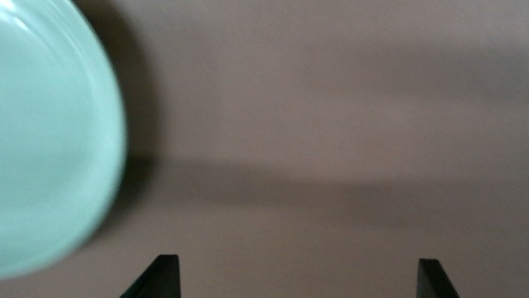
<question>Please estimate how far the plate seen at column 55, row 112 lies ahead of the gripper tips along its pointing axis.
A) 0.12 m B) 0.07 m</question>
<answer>B)</answer>
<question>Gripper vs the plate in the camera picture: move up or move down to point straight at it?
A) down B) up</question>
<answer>B)</answer>
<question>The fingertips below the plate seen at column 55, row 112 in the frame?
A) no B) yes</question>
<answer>B)</answer>
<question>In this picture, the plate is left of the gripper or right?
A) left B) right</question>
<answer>A)</answer>
